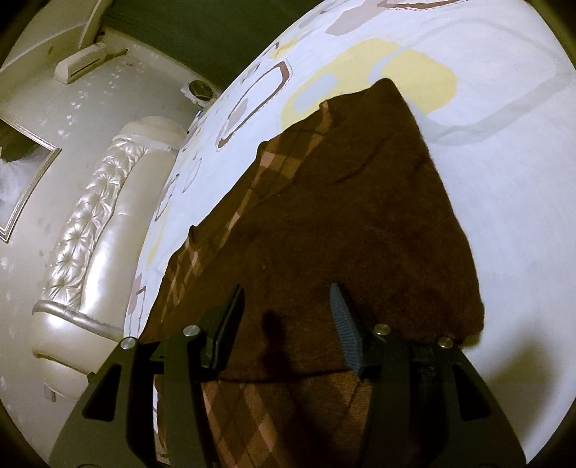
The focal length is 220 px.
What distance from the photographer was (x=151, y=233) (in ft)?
2.95

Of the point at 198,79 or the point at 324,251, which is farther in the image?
the point at 198,79

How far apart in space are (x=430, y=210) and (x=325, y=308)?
7.3 cm

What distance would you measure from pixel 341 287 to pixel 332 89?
0.717ft

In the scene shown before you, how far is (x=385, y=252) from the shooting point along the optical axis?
0.323 feet

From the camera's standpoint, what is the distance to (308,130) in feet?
0.62

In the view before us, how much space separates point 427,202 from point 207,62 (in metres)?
2.98

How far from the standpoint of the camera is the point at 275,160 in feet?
0.71

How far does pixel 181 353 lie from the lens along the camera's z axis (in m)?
0.06

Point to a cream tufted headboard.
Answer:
(83, 230)

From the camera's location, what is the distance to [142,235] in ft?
3.33

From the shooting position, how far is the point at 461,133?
0.284 feet

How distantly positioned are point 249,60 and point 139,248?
2.36 metres

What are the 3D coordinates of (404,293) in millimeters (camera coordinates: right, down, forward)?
(50, 27, 84)

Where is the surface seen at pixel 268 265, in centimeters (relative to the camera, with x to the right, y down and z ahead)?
(-1.4, 2.3, 15.3)

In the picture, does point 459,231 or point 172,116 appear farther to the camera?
point 172,116

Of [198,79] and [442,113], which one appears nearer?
[442,113]

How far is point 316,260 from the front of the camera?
0.416 feet
